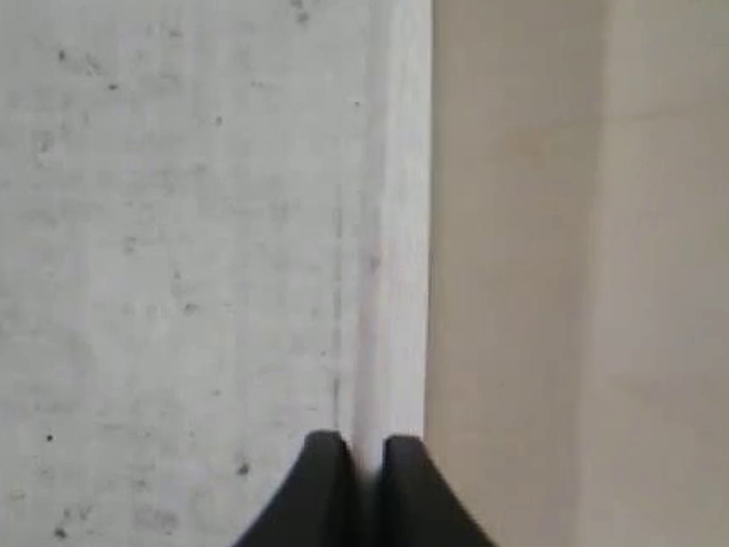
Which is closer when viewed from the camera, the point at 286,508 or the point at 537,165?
the point at 286,508

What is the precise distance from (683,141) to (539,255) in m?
0.04

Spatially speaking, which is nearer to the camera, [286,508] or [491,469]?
[286,508]

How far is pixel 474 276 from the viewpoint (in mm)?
193

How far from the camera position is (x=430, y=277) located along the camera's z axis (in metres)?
0.20

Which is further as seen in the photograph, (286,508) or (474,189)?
(474,189)

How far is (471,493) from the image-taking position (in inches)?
7.77

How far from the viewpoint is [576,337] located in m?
0.19

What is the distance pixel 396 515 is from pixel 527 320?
107 mm

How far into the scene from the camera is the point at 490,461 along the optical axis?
0.643 ft

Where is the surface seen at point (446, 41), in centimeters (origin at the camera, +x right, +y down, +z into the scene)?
(1.8, -5.2, 19.0)

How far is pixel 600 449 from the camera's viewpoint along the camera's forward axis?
19.1 cm

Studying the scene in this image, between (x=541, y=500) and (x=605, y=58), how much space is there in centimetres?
10.0

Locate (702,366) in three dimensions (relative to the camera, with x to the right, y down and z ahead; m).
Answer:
(0.074, 0.020, 0.186)

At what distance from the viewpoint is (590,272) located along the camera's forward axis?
189 mm

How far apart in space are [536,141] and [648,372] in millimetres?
57

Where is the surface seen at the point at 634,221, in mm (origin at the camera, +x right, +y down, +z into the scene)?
(59, -11, 186)

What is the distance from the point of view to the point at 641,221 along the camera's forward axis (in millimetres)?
186

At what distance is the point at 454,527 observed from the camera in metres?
0.09

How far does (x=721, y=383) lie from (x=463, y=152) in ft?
0.25

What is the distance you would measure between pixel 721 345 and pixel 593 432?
0.03 m
